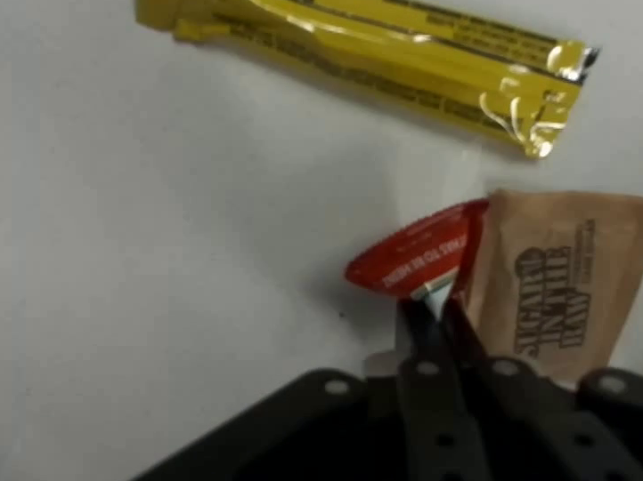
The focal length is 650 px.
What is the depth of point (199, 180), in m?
0.166
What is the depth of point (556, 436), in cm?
9.8
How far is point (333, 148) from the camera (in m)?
0.165
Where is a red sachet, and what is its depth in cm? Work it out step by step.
Position in the image: (413, 256)
Opposite edges: (408, 225), (440, 279)
Apparent size = √((440 - 408)² + (279 - 225)²) = 63 px
Physical size ≈ 1.5 cm
Distance = focal length · physical size / apparent size = 650 · 1.5 / 63 = 15.5 cm
